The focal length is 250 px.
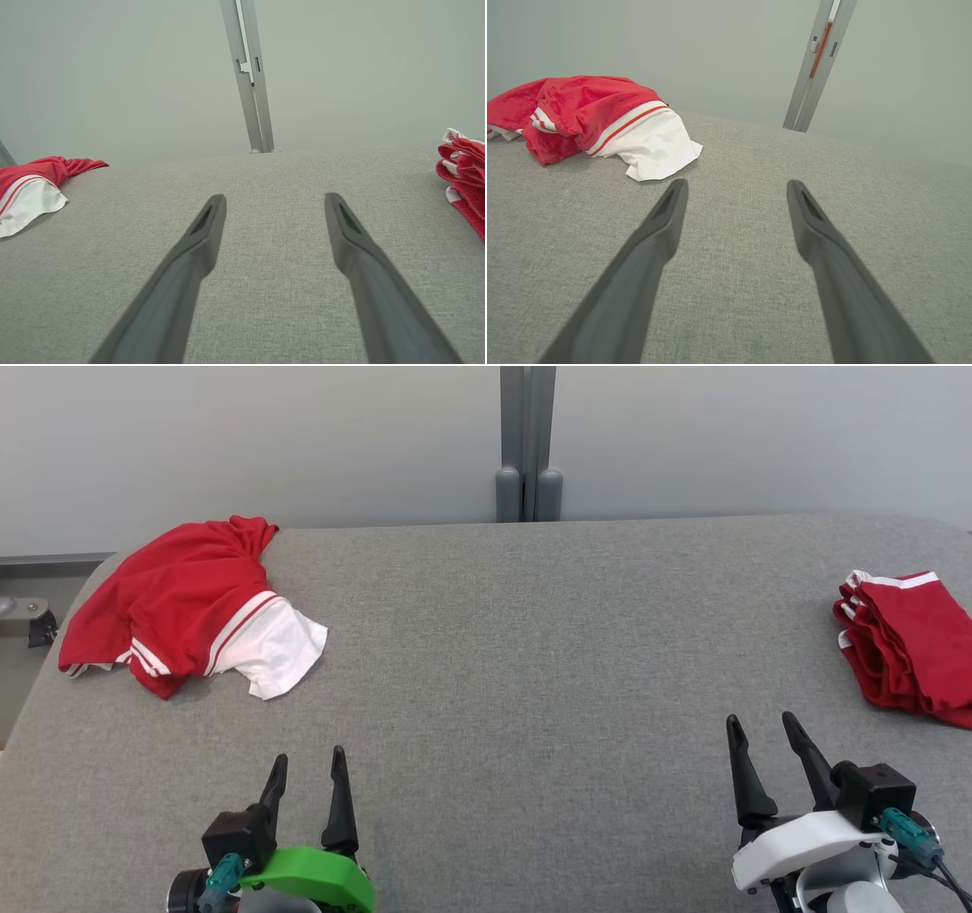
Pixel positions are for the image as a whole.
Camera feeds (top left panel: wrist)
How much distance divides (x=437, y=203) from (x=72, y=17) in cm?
95.0

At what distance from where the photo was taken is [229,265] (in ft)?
0.815

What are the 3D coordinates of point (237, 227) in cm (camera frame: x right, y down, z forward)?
(-0.5, 5.2, 29.0)

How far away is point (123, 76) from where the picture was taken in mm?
768

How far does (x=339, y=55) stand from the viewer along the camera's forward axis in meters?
0.598

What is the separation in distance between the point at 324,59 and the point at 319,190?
0.447 m

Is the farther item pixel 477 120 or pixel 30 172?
pixel 477 120

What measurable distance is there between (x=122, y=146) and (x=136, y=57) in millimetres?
319

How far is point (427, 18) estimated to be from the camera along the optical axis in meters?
0.514

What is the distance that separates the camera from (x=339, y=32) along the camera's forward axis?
573mm

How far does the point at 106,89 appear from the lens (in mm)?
805

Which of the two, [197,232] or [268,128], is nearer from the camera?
[197,232]

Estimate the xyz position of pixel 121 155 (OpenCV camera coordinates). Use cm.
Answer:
(-43.1, -9.5, 93.6)

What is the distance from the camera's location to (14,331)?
0.803 feet

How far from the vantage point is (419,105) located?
613 mm

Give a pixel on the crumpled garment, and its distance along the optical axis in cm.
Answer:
(8, 195), 42.7 cm

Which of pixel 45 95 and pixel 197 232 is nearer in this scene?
pixel 197 232

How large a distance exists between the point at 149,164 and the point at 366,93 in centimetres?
56.3
